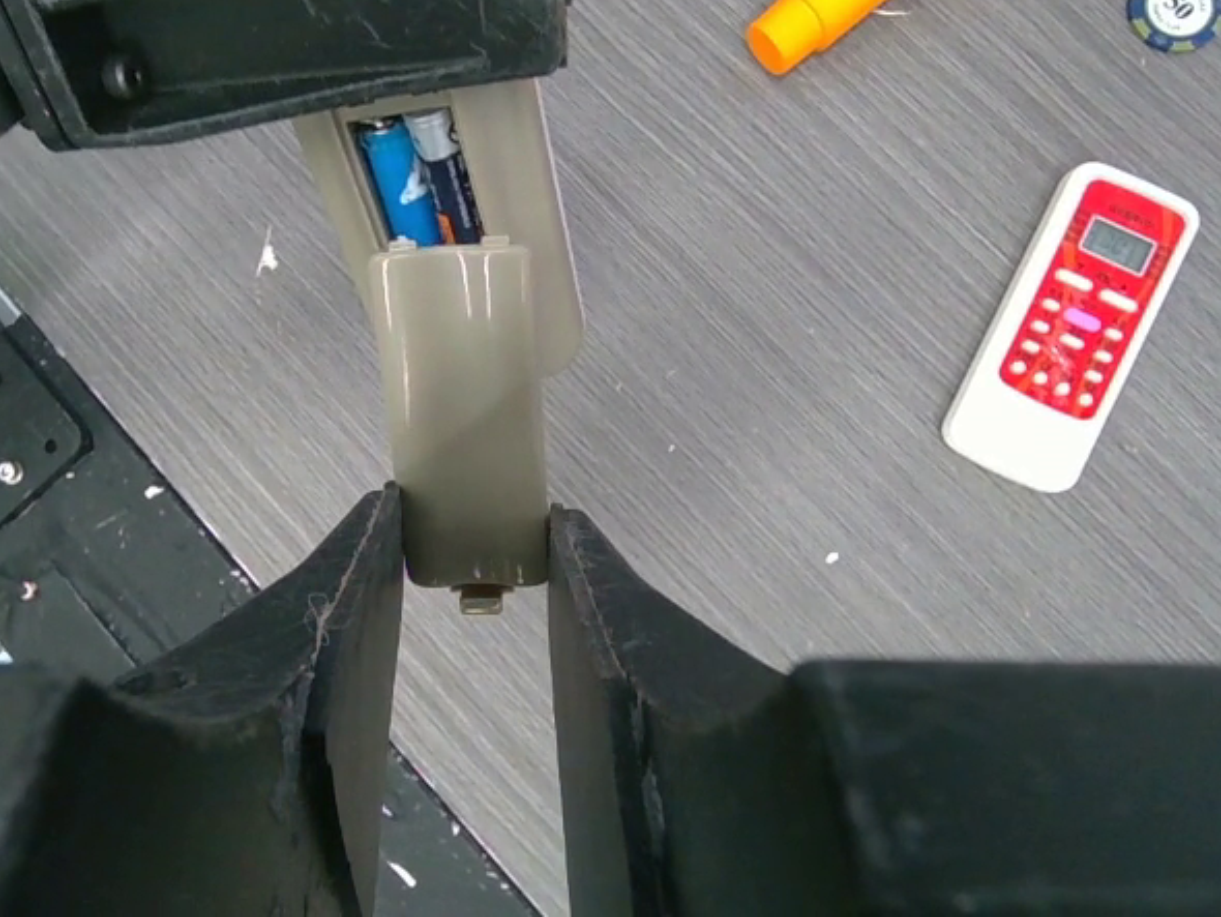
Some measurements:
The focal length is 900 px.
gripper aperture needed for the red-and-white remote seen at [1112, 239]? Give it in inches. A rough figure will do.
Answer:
approx. 2 inches
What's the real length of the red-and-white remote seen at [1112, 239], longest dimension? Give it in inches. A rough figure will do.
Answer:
approx. 5 inches
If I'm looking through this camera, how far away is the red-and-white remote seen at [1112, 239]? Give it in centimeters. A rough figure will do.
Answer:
approx. 36 centimeters
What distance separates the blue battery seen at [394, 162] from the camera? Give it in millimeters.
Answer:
approx. 175 millimeters
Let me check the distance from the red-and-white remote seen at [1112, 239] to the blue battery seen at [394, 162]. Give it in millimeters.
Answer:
approx. 330 millimeters
